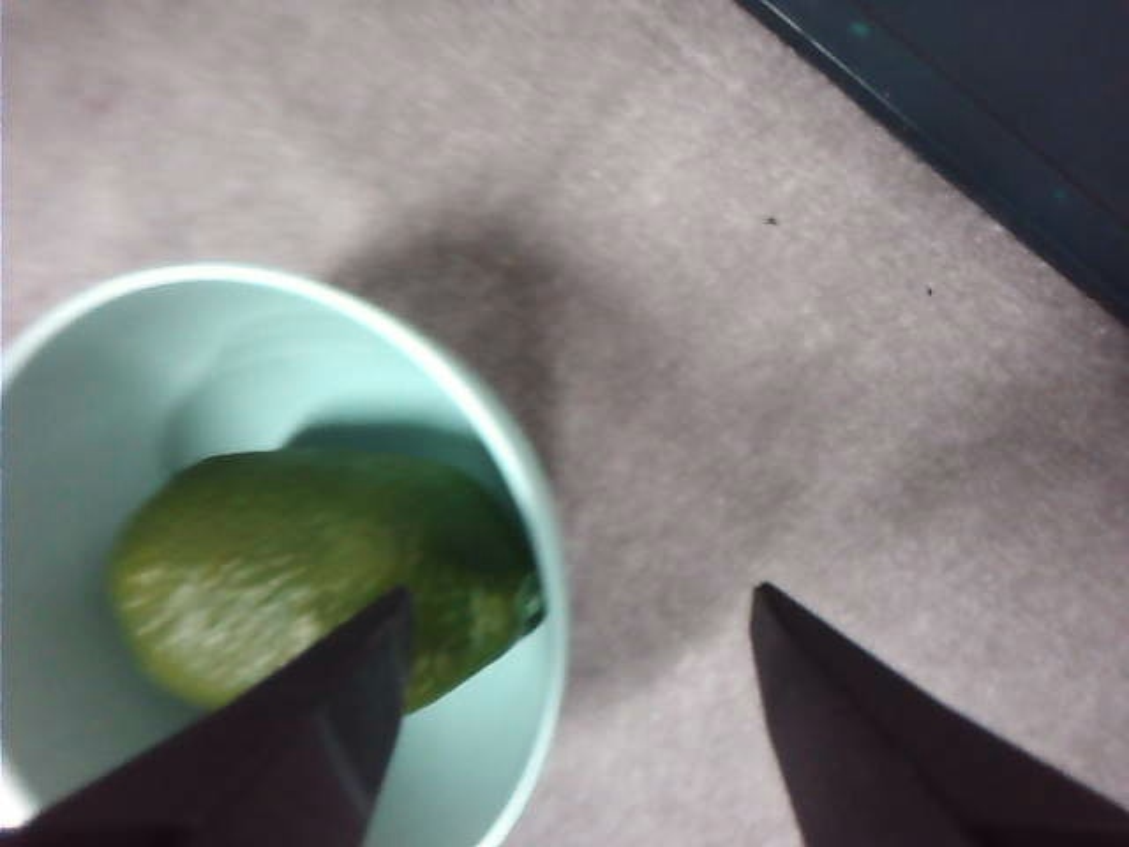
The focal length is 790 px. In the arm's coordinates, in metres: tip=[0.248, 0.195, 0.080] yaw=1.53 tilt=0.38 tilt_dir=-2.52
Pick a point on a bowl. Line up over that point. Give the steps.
Bowl: pixel (108, 353)
Spot straight below the gripper: (640, 534)
Error right in the picture ≈ -0.092 m
Error up in the picture ≈ 0.038 m
Picture right, in the arm's axes = (cos(yaw), sin(yaw)) = (cos(1.53), sin(1.53)) = (0.041, 0.999)
Picture up, in the arm's axes = (-sin(yaw), cos(yaw)) = (-0.999, 0.041)
Move = error right · picture right + error up · picture up = -0.092 · (0.041, 0.999) + 0.038 · (-0.999, 0.041) = (-0.042, -0.090) m
New position = tip + move = (0.248, 0.195) + (-0.042, -0.090) = (0.206, 0.105) m
Length of the move = √((-0.042)² + (-0.090)²) = 0.099 m
Lined up already (within 0.02 m)? 0.099 ≥ 0.02, so no
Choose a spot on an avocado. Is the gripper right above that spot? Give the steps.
Avocado: pixel (265, 567)
Spot straight below the gripper: (640, 534)
Error right in the picture ≈ -0.057 m
Error up in the picture ≈ 0.002 m
Picture right, in the arm's axes = (cos(yaw), sin(yaw)) = (cos(1.53), sin(1.53)) = (0.041, 0.999)
Picture up, in the arm's axes = (-sin(yaw), cos(yaw)) = (-0.999, 0.041)
Move = error right · picture right + error up · picture up = -0.057 · (0.041, 0.999) + 0.002 · (-0.999, 0.041) = (-0.004, -0.057) m
New position = tip + move = (0.248, 0.195) + (-0.004, -0.057) = (0.244, 0.138) m
Length of the move = √((-0.004)² + (-0.057)²) = 0.057 m
Lined up (within 0.02 m)? 0.057 ≥ 0.02, so no
